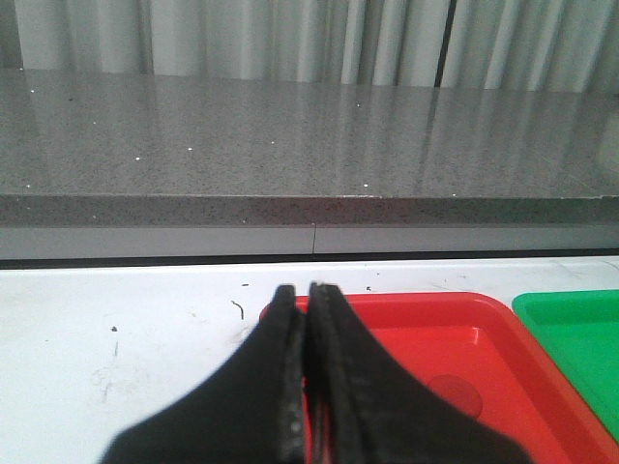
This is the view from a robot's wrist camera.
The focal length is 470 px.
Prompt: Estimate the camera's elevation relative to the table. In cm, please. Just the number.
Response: 33.3

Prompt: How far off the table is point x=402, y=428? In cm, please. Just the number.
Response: 27.9

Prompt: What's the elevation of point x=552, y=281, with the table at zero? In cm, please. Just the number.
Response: 0.0

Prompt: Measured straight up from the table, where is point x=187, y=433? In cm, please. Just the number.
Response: 27.9

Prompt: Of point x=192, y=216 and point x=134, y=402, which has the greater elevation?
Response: point x=192, y=216

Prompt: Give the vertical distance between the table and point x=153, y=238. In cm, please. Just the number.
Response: 3.6

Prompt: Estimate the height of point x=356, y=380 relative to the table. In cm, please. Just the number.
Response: 27.5

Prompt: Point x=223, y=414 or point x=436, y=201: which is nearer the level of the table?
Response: point x=436, y=201

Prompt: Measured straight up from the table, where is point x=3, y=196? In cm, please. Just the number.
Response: 9.4

